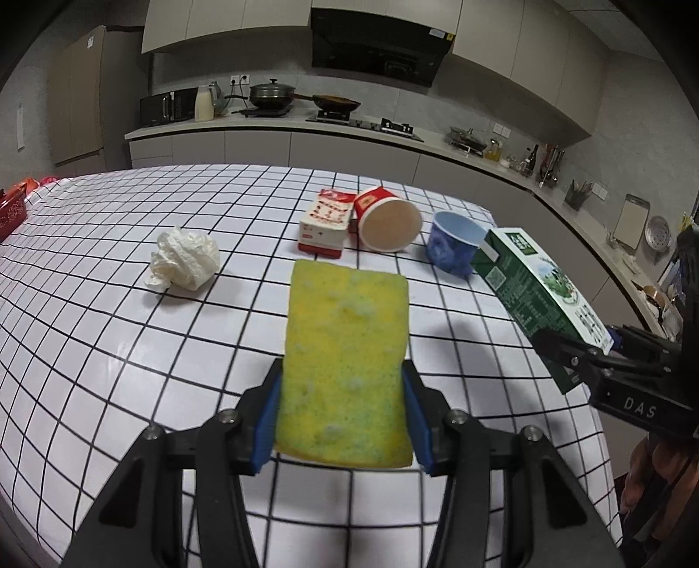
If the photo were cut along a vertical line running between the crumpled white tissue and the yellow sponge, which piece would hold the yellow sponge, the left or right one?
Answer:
right
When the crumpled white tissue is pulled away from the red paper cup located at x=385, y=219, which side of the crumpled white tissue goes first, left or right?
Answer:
left
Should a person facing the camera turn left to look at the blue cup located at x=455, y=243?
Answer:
yes
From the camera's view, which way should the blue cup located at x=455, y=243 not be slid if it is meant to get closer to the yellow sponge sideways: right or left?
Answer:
right
